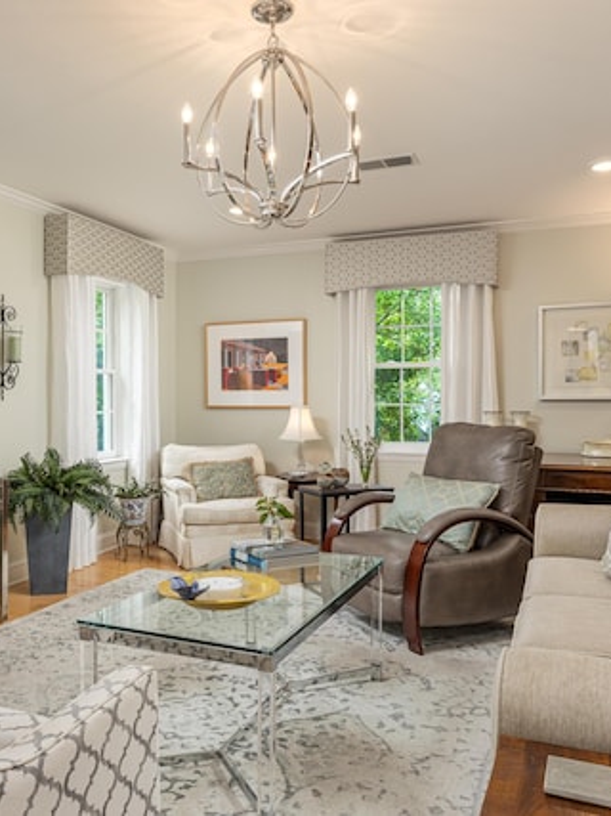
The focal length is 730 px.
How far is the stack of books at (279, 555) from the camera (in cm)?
294.7
